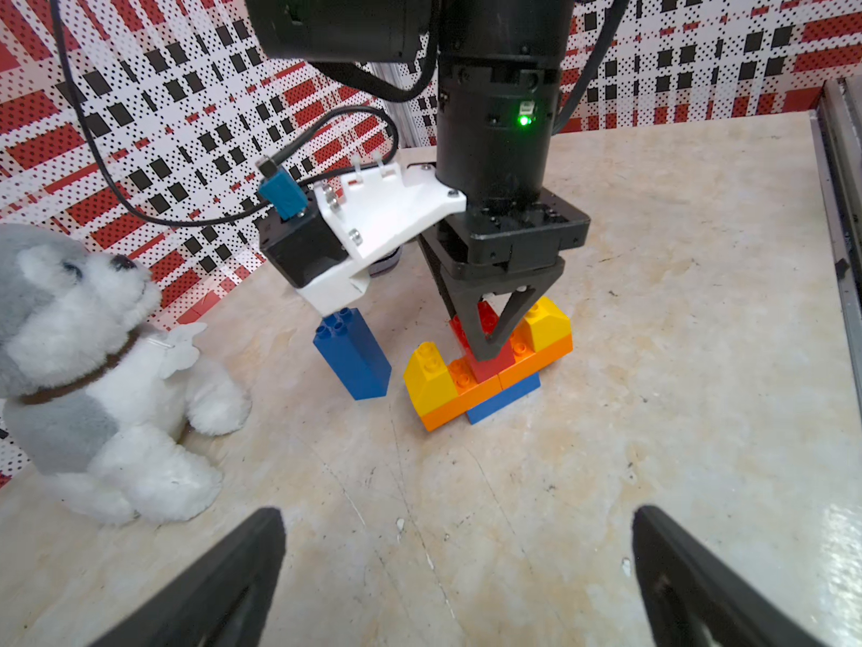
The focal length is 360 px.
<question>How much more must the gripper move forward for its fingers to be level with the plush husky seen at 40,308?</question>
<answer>Approximately 144 mm.</answer>
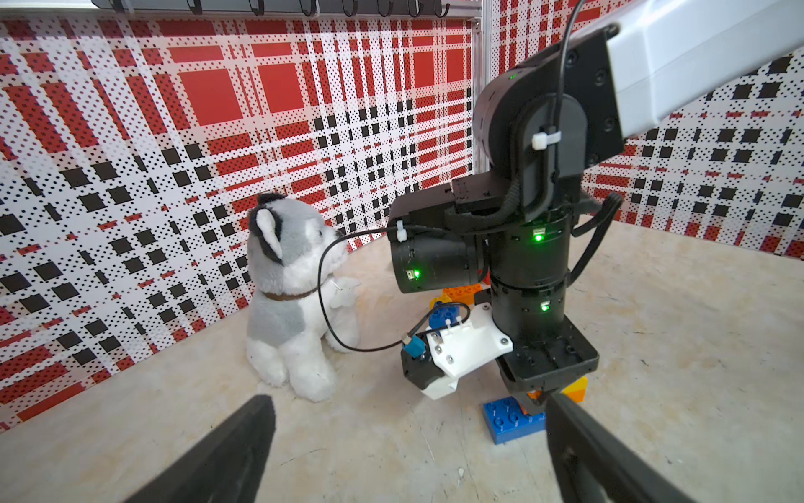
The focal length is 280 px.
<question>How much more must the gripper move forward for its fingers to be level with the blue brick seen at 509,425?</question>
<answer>Approximately 119 mm.</answer>
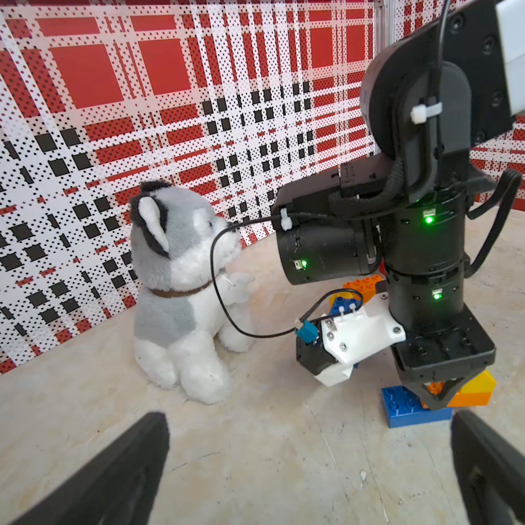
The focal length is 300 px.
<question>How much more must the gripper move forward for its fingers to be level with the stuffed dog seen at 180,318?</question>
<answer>Approximately 205 mm.</answer>
